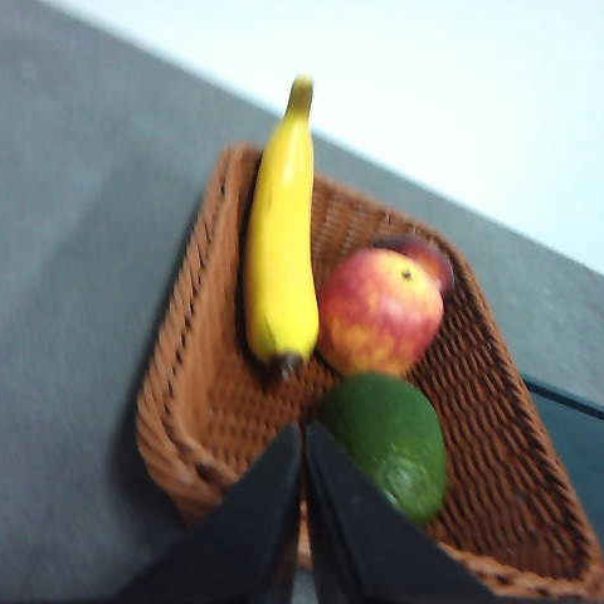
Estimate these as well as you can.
I'm trying to tell which is farther from the camera, the yellow banana at <279, 240> or the dark green avocado at <391, 443>. -> yellow banana
Please work out how wide the yellow banana at <279, 240> is. [cm] Number only. -> 3.8
Estimate, in the real 3D scene, the distance from the brown wicker basket at <208, 417> to the red apple at <379, 311>. [cm] Number only. -> 10.3
How far off is the brown wicker basket at <208, 417> from whoever took this picture in cm? Number only. -> 25.9
